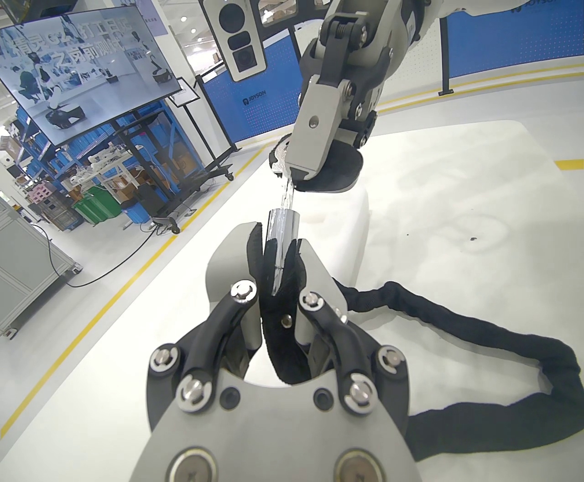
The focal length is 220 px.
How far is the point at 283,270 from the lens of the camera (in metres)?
0.11

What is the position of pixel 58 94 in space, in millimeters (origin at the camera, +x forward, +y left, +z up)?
(1486, 1688, 1150)

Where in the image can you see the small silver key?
(288,194)

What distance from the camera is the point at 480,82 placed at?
2032 millimetres

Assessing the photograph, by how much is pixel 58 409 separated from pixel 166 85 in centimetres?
281.3

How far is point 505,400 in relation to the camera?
5.30 inches

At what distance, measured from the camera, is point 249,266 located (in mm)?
101

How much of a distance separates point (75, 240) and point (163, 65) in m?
3.27

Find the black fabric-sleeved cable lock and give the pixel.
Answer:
(456, 316)

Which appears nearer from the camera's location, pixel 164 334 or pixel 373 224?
pixel 164 334

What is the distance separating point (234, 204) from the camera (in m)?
0.52

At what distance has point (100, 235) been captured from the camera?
322.9 cm

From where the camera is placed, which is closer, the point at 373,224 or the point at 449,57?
the point at 373,224

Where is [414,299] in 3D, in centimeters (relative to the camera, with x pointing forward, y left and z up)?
(20.1, -12.7, -5.1)

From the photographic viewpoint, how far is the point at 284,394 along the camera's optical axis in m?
0.06

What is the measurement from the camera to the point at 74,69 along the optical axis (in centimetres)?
154.9

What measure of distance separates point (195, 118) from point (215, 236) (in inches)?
139.04

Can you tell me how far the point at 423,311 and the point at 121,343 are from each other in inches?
15.31

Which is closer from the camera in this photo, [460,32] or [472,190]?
[472,190]
